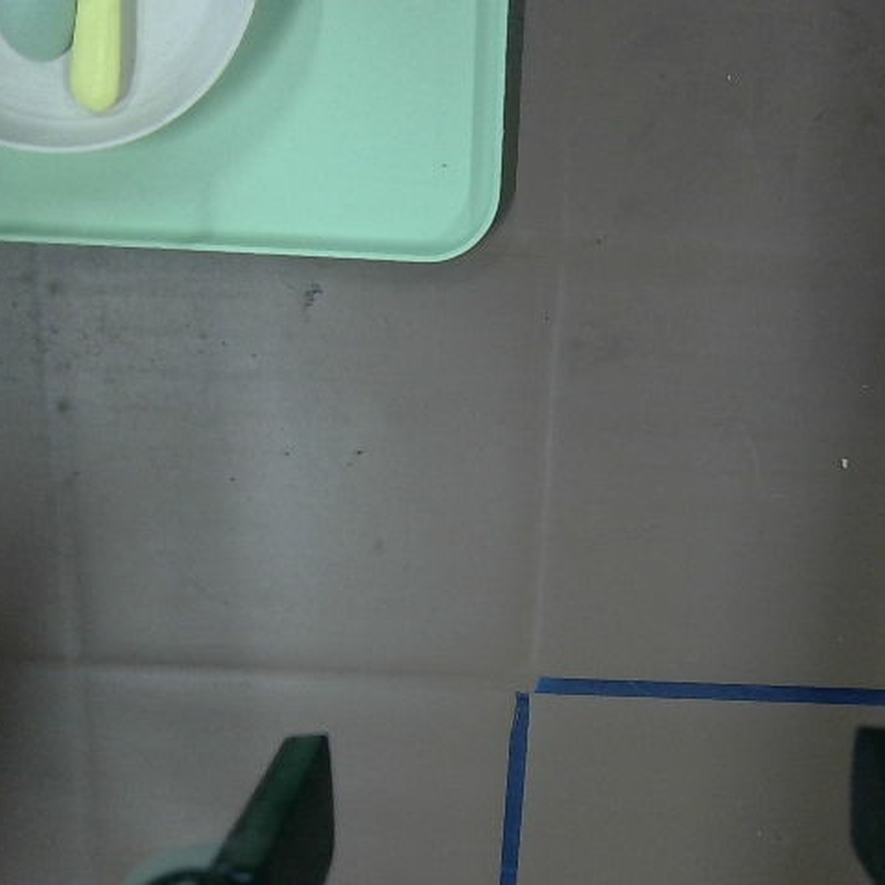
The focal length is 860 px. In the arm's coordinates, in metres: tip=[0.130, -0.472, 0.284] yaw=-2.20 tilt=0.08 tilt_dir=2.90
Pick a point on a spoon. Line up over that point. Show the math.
Spoon: at (34, 26)
Spot straight below the gripper: (534, 459)
Error right in the picture: about -0.221 m
Error up in the picture: about 0.207 m
Picture right, in the arm's axes = (cos(yaw), sin(yaw)) = (cos(-2.20), sin(-2.20)) = (-0.589, -0.808)
Picture up, in the arm's axes = (-sin(yaw), cos(yaw)) = (0.808, -0.589)
Move = error right * picture right + error up * picture up = -0.221 * (-0.589, -0.808) + 0.207 * (0.808, -0.589) = (0.297, 0.057) m
Goal = tip + move = (0.130, -0.472) + (0.297, 0.057) = (0.427, -0.415) m
Distance to move = sqrt(0.297^2 + 0.057^2) = 0.302 m
Lined up already (within 0.02 m)? 0.302 >= 0.02, so no
